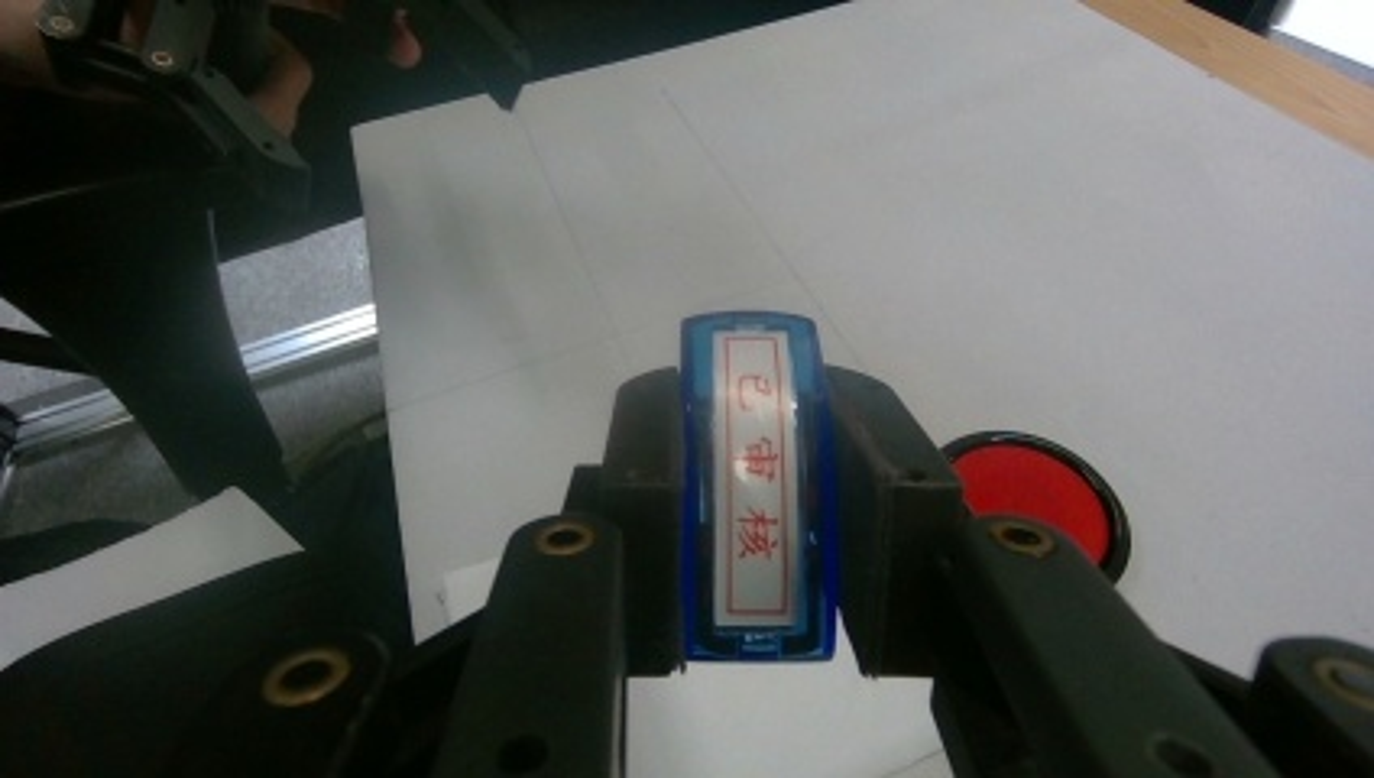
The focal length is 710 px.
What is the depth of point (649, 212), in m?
0.382
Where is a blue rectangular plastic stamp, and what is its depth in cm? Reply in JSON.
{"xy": [759, 471], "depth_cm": 9.1}
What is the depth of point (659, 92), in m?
0.458
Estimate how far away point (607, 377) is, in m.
0.312
